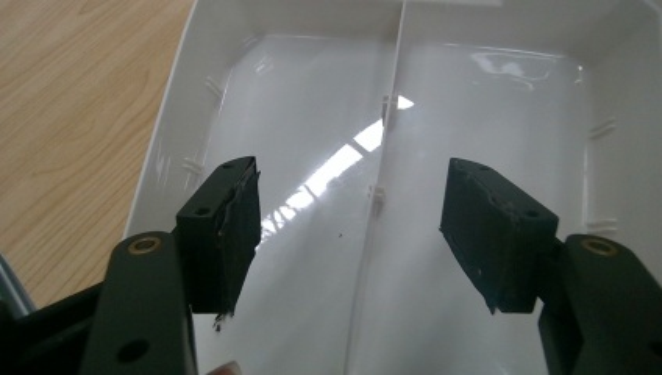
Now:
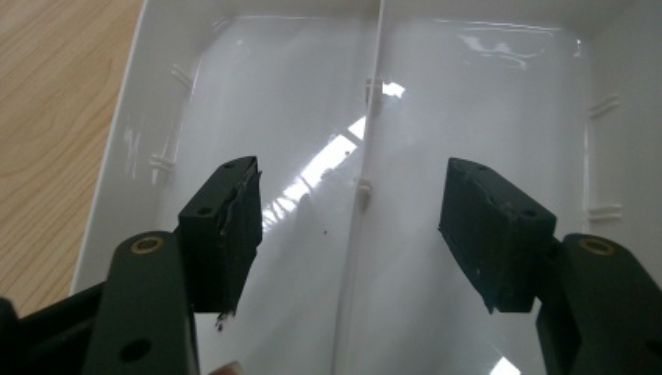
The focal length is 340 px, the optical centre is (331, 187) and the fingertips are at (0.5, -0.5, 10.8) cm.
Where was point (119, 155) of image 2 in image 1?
[157, 157]
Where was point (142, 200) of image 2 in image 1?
[175, 202]
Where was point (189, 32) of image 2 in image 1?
[222, 47]
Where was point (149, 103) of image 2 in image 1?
[185, 111]
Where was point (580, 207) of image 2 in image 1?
[579, 220]
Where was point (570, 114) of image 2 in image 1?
[572, 134]
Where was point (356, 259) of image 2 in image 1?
[368, 261]
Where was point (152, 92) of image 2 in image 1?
[188, 101]
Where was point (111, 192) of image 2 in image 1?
[149, 194]
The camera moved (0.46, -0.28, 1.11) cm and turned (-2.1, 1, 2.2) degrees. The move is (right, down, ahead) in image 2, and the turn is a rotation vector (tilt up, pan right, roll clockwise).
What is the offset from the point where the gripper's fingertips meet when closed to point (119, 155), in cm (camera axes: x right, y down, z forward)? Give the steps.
Match in image 1: (157, 157)
Lens distortion: small
Without the rotation = (157, 157) rotated by (2.1, -1, -2.2) degrees = (148, 151)
Disparity in x = 148 - 119 = 29 px
Pixels from centre = 148 - 331 = -183 px
Depth = (focal length × move right - pixels from centre × move ahead) / disparity = (340 × 0.46 - (-183) × 1.11) / 29 = (156.4 - (-203.13)) / 29 = 359.53 / 29 = 12.4 cm
Right of the camera = (x - centre x) × depth / focal length = (119 - 331) × 12.4 / 340 = -7.7 cm
Down from the camera = (y - centre y) × depth / focal length = (155 - 187) × 12.4 / 340 = -1.2 cm
Offset = (right, down, depth) - fingertips = (-7.7, -1.2, 12.4) - (0.5, -0.5, 10.8) = (-8.2, -0.7, 1.6) cm
Would closing now pinch that exact spot? no
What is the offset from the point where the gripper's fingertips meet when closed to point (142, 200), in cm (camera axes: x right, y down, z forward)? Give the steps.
Match in image 1: (175, 202)
Lens distortion: small
Without the rotation = (175, 202) rotated by (2.1, -1, -2.2) degrees = (168, 196)
Disparity in x = 168 - 142 = 26 px
Pixels from centre = 168 - 331 = -163 px
Depth = (focal length × move right - pixels from centre × move ahead) / disparity = (340 × 0.46 - (-163) × 1.11) / 26 = (156.4 - (-180.93)) / 26 = 337.33 / 26 = 13.0 cm
Right of the camera = (x - centre x) × depth / focal length = (142 - 331) × 13.0 / 340 = -7.2 cm
Down from the camera = (y - centre y) × depth / focal length = (200 - 187) × 13.0 / 340 = 0.5 cm
Offset = (right, down, depth) - fingertips = (-7.2, 0.5, 13.0) - (0.5, -0.5, 10.8) = (-7.7, 1.0, 2.2) cm
Would closing now pinch that exact spot? no
